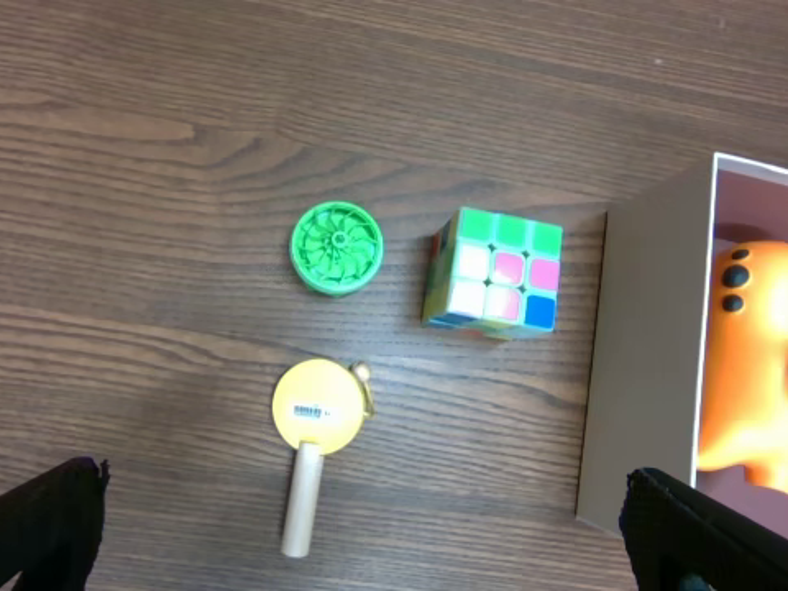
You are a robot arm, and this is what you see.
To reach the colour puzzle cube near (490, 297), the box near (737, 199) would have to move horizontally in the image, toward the left.
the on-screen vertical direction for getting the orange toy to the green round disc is up
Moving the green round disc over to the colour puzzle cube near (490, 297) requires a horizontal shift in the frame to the right.
